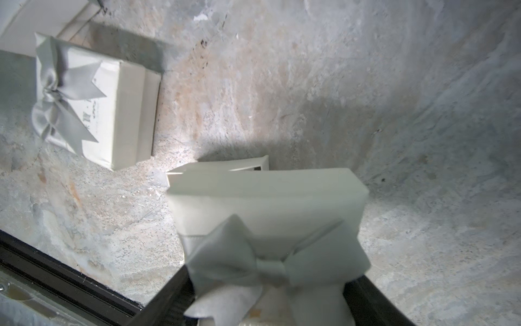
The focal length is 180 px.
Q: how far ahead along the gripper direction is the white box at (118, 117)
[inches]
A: 2.5
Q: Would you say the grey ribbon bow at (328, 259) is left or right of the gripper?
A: right
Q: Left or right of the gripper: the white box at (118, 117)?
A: left
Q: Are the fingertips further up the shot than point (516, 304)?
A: yes
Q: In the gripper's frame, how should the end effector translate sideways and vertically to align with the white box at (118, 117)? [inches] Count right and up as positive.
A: -4.1, 2.2
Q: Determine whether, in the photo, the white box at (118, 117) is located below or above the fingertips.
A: above
